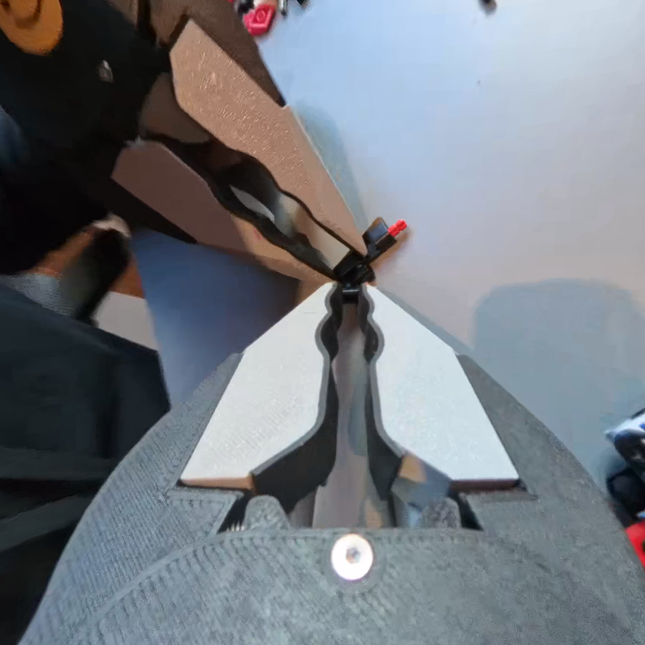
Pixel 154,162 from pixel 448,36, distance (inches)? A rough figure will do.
They're about 6 in apart.
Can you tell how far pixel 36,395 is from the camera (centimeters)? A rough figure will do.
About 22 cm from the camera.
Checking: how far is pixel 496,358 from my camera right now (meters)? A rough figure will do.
The depth is 0.11 m.
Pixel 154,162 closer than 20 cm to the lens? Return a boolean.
True
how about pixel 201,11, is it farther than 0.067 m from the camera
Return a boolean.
True
